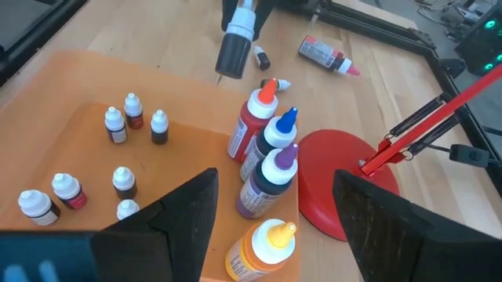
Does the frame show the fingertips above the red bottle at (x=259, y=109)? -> No.
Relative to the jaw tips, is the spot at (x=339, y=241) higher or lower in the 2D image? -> In the 2D image, the spot at (x=339, y=241) appears lower than the jaw tips.
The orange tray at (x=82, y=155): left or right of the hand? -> Left, judging by the image.
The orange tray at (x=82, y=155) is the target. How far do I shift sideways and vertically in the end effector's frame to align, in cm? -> Move the gripper 18.4 cm left and 5.1 cm down.
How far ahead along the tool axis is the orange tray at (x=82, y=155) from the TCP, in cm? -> 14.3 cm from the fingertips.
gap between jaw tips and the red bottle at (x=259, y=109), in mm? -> Looks like 142 mm.
